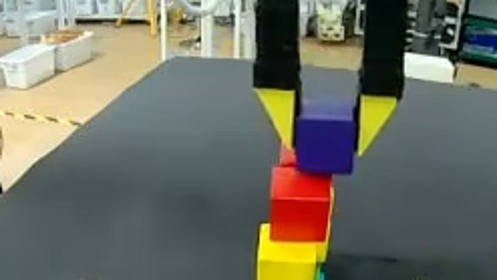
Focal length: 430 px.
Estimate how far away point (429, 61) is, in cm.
258.0
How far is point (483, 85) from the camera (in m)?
3.261
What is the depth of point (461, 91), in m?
0.710
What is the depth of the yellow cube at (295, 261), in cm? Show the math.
Actual size: about 3.1 cm
Opposite edges: (258, 261), (318, 261)
Size in pixels = 318 - 258 = 60 px
Depth = focal length * actual size / size in pixels = 430 * 3.1 / 60 = 22.2 cm
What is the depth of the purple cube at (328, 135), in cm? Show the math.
Actual size: about 3.1 cm
Opposite edges: (294, 135), (357, 135)
Size in pixels = 357 - 294 = 63 px
Depth = focal length * actual size / size in pixels = 430 * 3.1 / 63 = 21.2 cm
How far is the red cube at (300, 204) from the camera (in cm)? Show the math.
Actual size: about 3.5 cm
Opposite edges: (298, 240), (302, 173)
Size in pixels = sqrt((302 - 298)^2 + (240 - 173)^2) = 67 px
Depth = focal length * actual size / size in pixels = 430 * 3.5 / 67 = 22.5 cm
